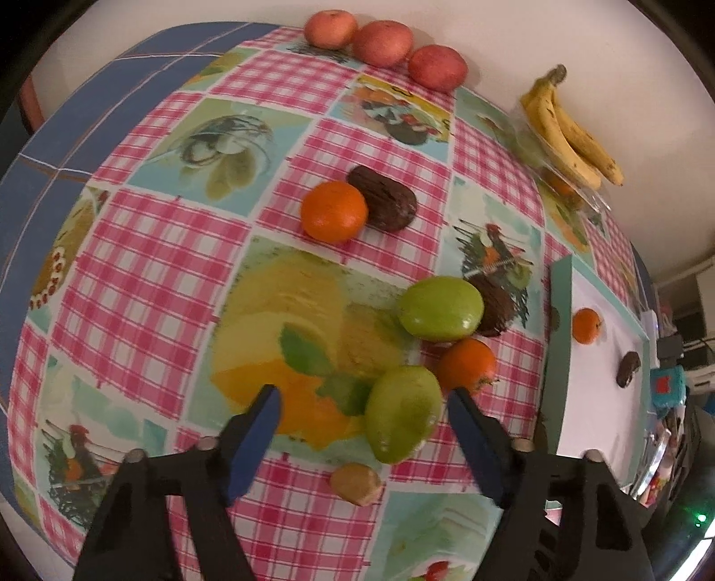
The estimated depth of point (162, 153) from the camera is 143 millimetres.
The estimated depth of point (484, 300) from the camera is 159 millimetres.
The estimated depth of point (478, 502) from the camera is 153 millimetres.
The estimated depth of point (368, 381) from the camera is 153 millimetres.
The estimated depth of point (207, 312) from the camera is 134 millimetres.
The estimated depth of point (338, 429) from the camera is 141 millimetres.
